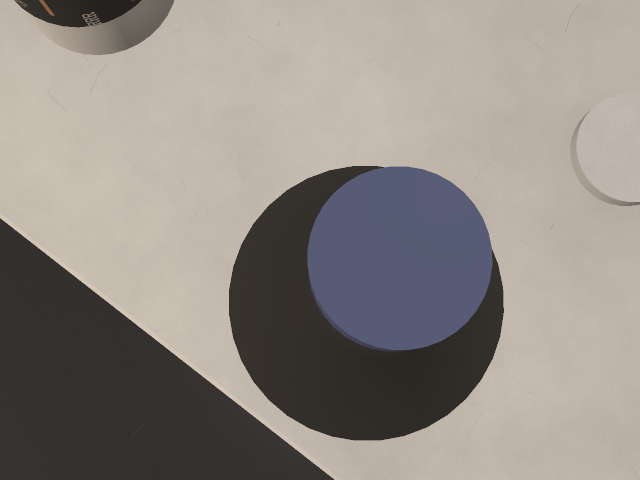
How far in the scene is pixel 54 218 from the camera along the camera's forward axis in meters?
0.467

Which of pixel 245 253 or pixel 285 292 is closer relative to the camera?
pixel 285 292

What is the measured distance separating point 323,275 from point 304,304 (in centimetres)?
6.6

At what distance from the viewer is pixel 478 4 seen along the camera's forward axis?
480 mm

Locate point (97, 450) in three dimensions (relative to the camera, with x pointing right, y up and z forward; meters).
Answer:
(-0.248, -0.235, 1.118)

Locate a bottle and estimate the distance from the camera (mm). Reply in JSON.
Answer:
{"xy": [378, 290], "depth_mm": 162}

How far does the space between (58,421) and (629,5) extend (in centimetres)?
84.0

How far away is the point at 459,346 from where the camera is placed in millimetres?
245

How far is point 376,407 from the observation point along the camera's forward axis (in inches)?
9.86

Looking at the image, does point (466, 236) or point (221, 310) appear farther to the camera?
point (221, 310)

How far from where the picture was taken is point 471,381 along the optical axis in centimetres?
26.8

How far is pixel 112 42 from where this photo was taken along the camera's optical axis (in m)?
0.463

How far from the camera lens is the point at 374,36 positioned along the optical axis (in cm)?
47.8

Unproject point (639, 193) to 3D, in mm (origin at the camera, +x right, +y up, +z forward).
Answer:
(145, 21, 457)

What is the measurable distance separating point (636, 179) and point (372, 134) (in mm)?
123

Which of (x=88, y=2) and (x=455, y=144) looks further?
(x=455, y=144)

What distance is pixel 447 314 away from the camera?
16.1 centimetres

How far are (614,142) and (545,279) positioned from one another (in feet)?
0.230
